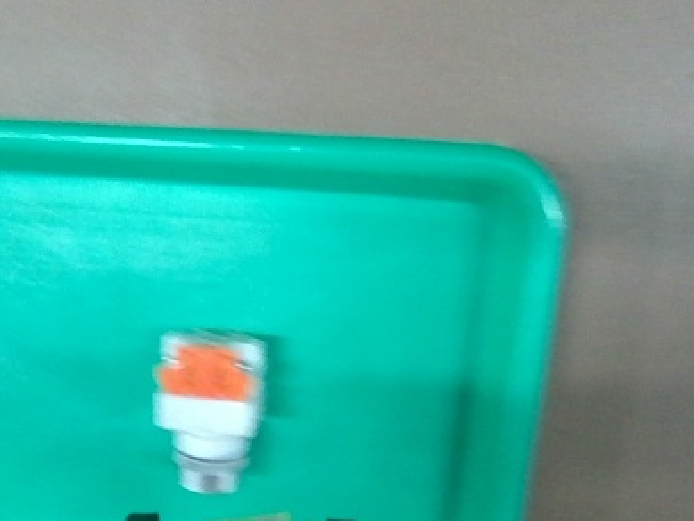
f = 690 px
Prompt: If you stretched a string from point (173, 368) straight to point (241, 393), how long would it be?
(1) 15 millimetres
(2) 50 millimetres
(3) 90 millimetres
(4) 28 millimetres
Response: 4

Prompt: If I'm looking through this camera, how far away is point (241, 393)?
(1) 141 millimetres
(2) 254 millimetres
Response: 2

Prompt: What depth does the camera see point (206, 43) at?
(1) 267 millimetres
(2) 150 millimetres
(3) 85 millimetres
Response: 1

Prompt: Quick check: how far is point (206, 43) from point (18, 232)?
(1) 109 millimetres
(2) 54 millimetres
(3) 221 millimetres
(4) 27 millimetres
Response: 1

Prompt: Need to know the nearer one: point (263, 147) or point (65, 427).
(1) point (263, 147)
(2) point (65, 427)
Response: 1

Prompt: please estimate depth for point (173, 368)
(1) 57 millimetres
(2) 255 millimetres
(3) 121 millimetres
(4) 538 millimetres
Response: 2

